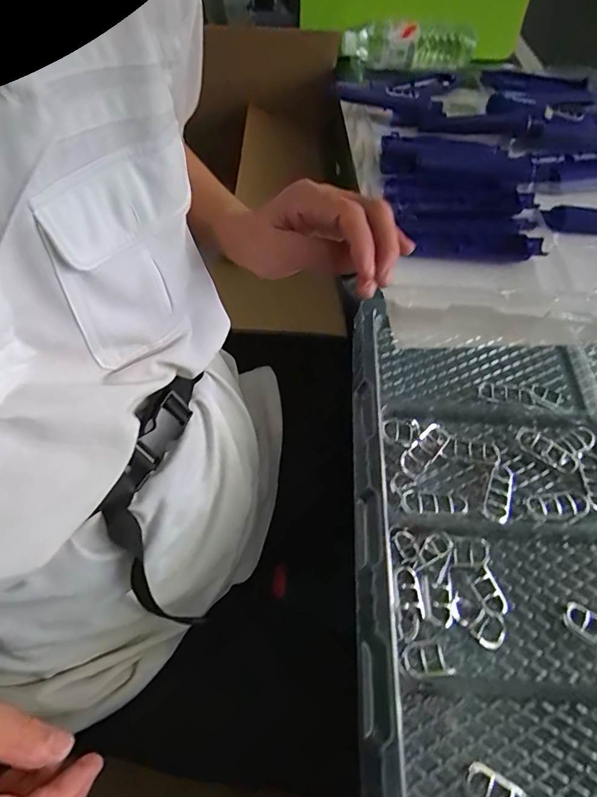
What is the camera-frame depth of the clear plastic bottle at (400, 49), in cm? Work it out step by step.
Opposite edges: (341, 44), (475, 47)
Real size across the line of sight ≈ 23.6 cm
Size in the image = √((475 - 341)² + (47 - 44)²) = 134 px
Focal length ≈ 450 px
Depth = focal length · real size / size in the image = 450 · 23.6 / 134 = 79.3 cm
